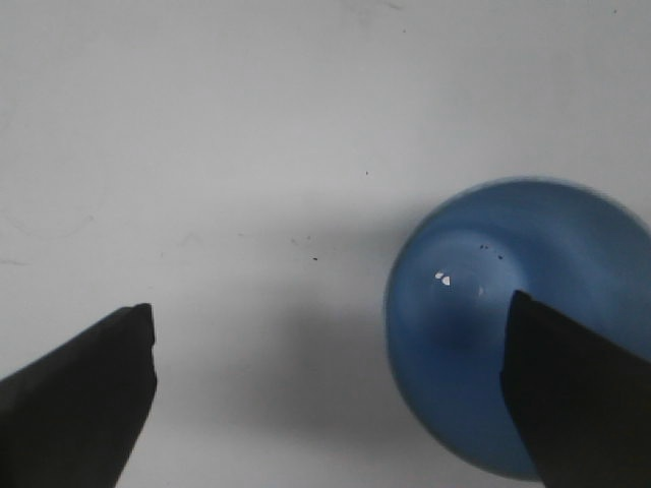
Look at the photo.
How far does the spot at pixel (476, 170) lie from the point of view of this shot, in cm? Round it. In camera coordinates, the spot at pixel (476, 170) has a depth of 21 cm.
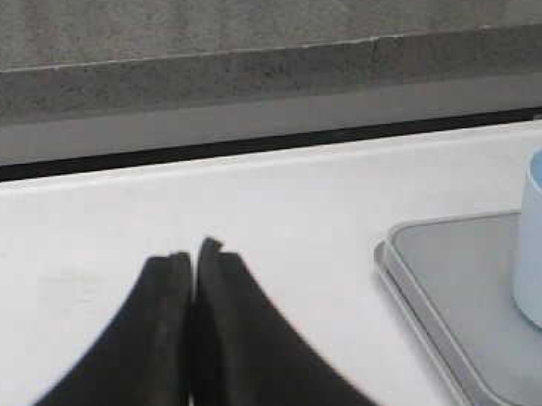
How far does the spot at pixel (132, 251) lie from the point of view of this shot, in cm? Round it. In camera coordinates, the spot at pixel (132, 251) has a depth of 49 cm.
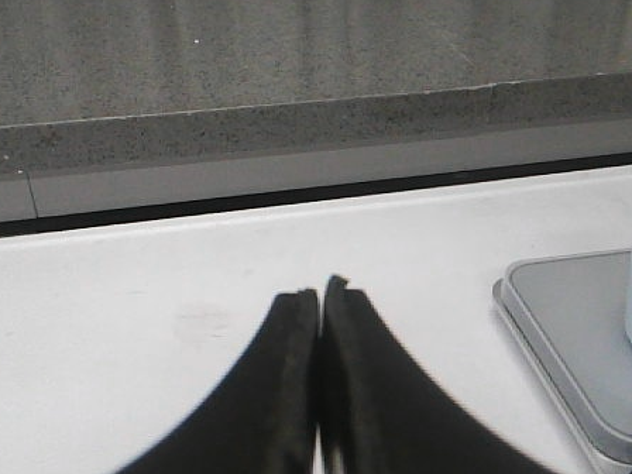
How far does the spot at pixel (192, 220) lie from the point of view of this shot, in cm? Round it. In camera coordinates, the spot at pixel (192, 220) has a depth of 57 cm.
